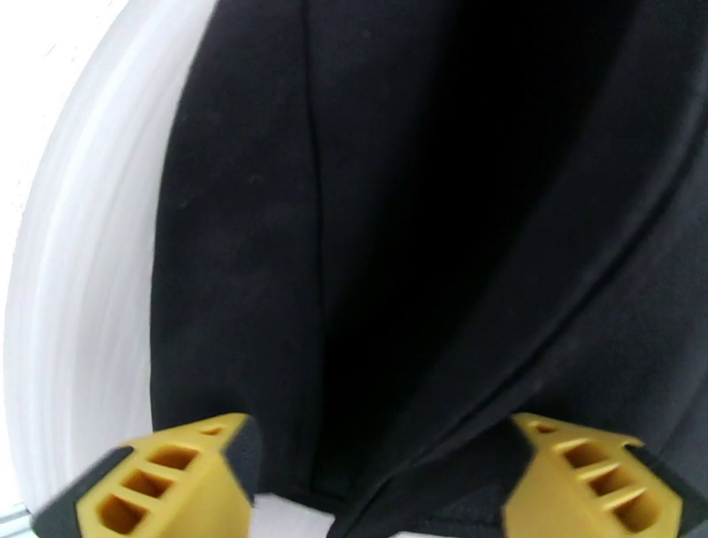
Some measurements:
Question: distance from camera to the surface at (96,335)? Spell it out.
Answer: one hundred forty-five millimetres

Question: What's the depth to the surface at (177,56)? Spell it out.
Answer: one hundred fifty-six millimetres

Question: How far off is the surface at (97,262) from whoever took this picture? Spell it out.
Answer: one hundred forty-nine millimetres

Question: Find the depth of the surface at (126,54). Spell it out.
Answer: one hundred sixty-four millimetres

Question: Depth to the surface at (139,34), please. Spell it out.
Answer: one hundred sixty-five millimetres

